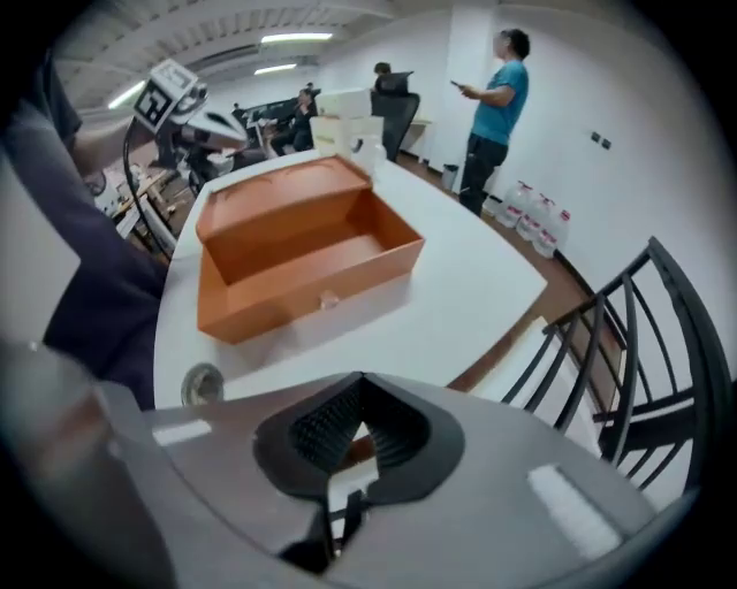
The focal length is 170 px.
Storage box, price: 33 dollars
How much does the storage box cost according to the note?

The storage box costs 33 dollars.

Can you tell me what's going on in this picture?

A gripper faces a white table with an open orange box on it, in an office-like room with several people around.

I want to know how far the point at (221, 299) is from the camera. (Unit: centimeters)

From the viewpoint of this photo, the point at (221, 299) is 19.3cm away.

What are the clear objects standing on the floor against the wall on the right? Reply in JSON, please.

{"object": "large plastic water bottles"}

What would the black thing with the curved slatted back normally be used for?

Sitting on

